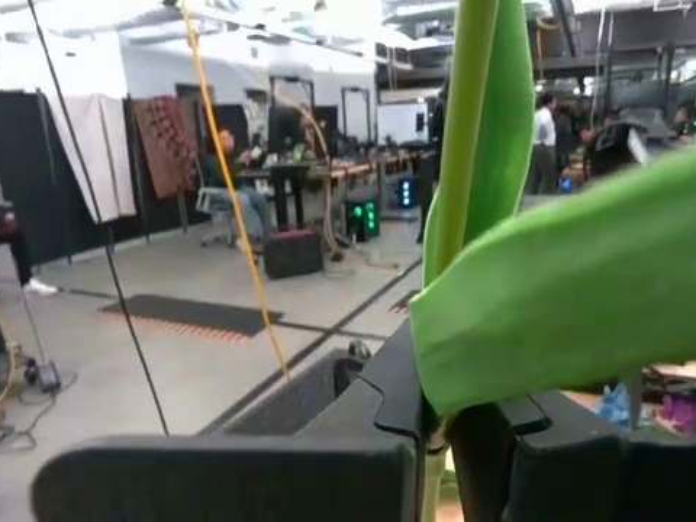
Query: Estimate how far from the lens point (x=215, y=363) is. In metres, please. Leave out the unit.
Result: 2.90
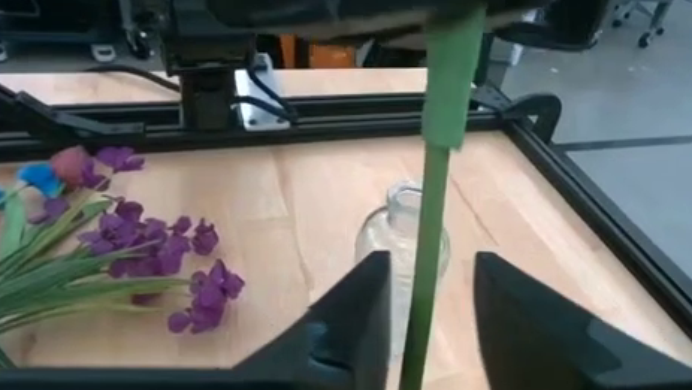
Query: Estimate how far from the lens point (x=386, y=120) is. In metres, please. Leave out the unit.
Result: 0.58
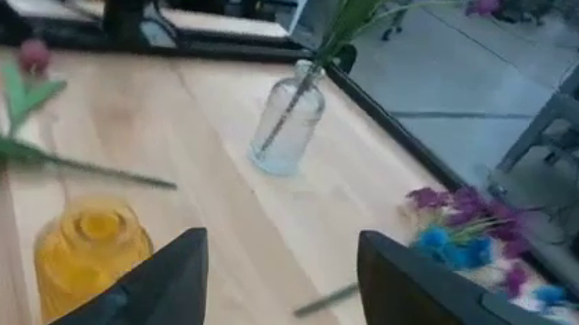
Query: Estimate how far from the lens point (x=299, y=238) is. In metres, please. Leave out the unit.
Result: 0.46
